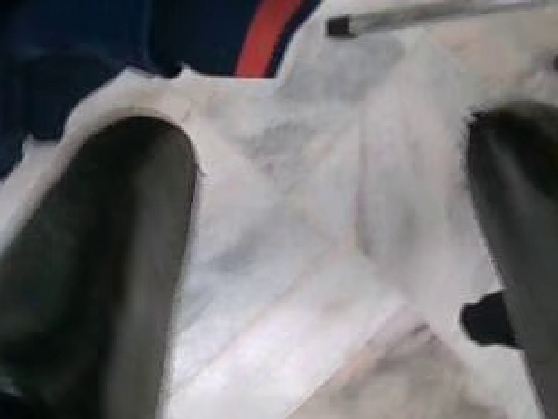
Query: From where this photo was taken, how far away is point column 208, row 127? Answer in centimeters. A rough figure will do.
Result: Depth: 85 centimeters.
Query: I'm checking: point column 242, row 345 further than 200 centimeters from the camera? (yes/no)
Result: no
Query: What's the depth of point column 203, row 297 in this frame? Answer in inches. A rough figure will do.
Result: It's 33 inches away.
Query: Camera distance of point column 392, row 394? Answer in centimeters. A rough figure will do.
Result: It's 94 centimeters away.
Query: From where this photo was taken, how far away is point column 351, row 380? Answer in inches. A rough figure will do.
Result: About 36 inches from the camera.
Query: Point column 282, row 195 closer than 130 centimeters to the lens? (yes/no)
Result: yes
